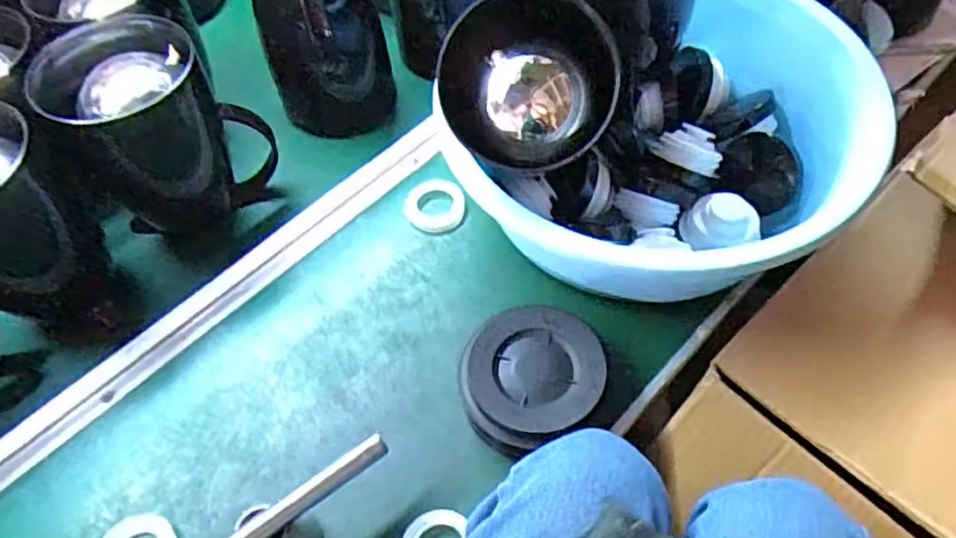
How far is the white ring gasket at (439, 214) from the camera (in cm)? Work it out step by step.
Endpoints: (403, 206), (466, 206)
Actual span ≈ 6.2 cm
Span in the image = 466 - 403 = 63 px
Focal length ≈ 670 px
Depth = focal length · actual span / span in the image = 670 · 6.2 / 63 = 65.9 cm
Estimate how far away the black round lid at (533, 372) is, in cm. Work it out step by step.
Endpoints: (522, 305), (522, 455)
Actual span ≈ 12.2 cm
Span in the image = 455 - 305 = 150 px
Depth = focal length · actual span / span in the image = 670 · 12.2 / 150 = 54.5 cm
